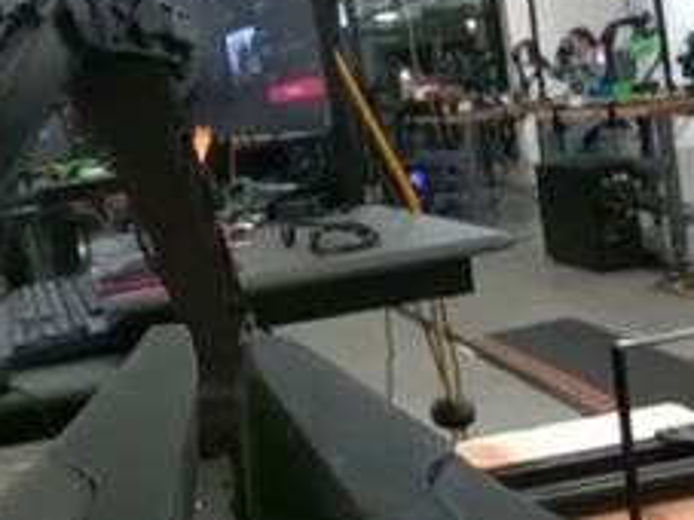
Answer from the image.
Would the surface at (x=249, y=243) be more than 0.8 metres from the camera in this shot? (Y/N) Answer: Y
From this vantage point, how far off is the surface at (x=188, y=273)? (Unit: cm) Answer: about 65.3 centimetres
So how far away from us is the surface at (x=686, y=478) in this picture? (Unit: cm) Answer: about 78.1 centimetres
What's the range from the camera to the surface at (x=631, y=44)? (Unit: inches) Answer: about 190.8 inches
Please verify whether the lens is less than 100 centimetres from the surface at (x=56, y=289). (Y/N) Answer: N
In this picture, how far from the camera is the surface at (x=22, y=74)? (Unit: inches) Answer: about 16.9 inches
